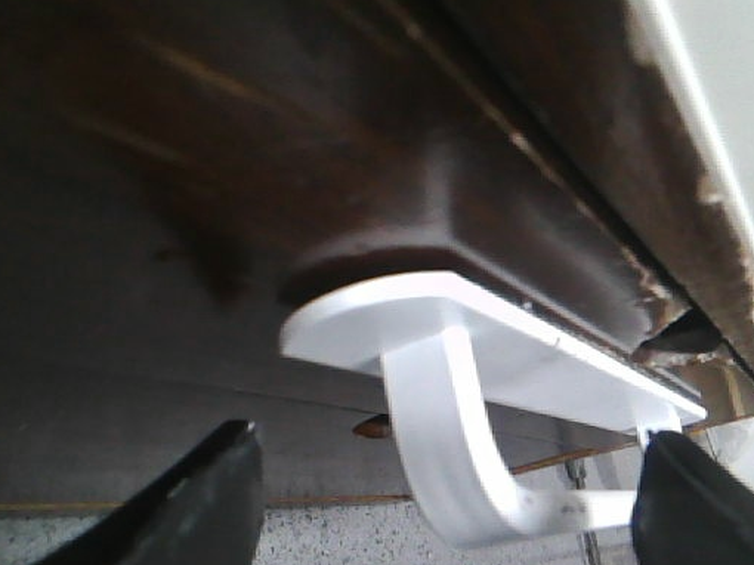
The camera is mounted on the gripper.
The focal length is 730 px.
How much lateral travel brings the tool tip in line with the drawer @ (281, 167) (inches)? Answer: Left 0.7 in
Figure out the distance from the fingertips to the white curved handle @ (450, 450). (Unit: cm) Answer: 1.0 cm
